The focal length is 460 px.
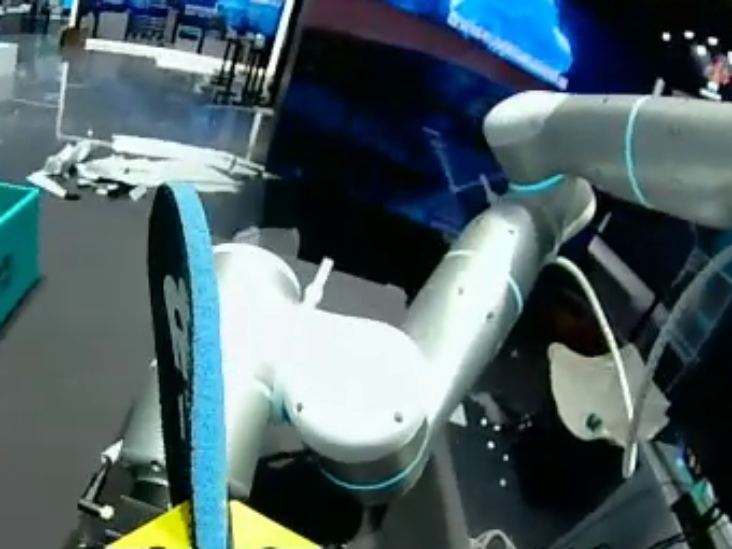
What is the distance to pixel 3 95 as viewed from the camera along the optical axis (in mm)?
3302

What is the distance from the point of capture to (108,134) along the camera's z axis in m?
3.31

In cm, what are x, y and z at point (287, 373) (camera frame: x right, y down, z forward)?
(-5.3, 6.8, 30.6)

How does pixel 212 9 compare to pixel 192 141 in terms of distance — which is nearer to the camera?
pixel 192 141

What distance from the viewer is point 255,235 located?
2.59 meters

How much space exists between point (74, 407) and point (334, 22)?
1830 millimetres

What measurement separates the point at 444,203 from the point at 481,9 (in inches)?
38.85

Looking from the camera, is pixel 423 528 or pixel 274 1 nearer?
pixel 423 528

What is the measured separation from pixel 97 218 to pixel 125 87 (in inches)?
180.54

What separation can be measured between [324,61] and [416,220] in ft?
3.02

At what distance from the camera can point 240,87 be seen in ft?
17.57

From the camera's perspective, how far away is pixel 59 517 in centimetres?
28.5

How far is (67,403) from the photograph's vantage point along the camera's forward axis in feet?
1.27

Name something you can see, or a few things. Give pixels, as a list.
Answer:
- insole (190,364)

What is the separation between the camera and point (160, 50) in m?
5.12

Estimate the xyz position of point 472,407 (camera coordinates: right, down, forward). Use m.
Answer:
(0.531, 0.606, 2.079)

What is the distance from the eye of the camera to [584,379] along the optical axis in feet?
6.11

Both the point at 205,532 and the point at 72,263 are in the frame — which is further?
the point at 72,263
